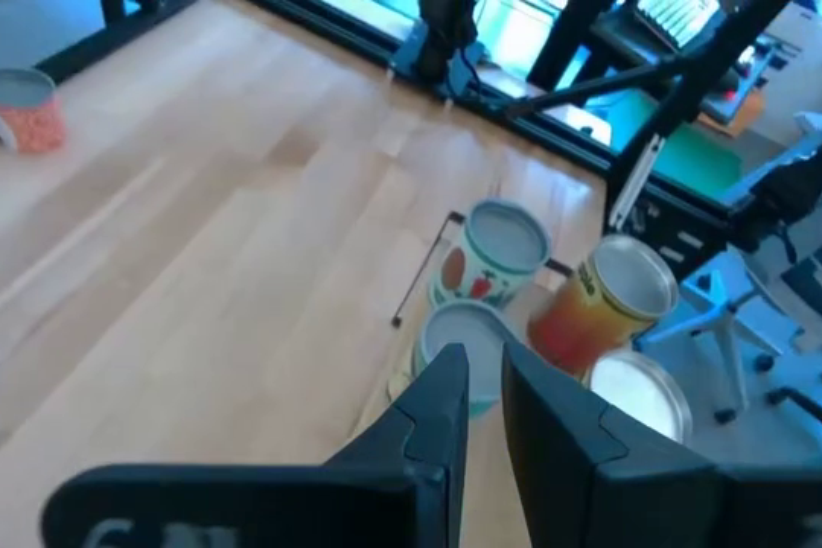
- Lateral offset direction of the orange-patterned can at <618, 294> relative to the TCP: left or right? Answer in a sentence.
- The orange-patterned can at <618, 294> lies to the gripper's right.
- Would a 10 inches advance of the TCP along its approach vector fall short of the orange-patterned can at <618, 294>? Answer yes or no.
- No.
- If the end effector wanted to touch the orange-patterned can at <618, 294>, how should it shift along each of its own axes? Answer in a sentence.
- The fingertips will meet the orange-patterned can at <618, 294> after a gripper-frame move of 4.4 inches right, 2.6 inches down and 8.1 inches forward.
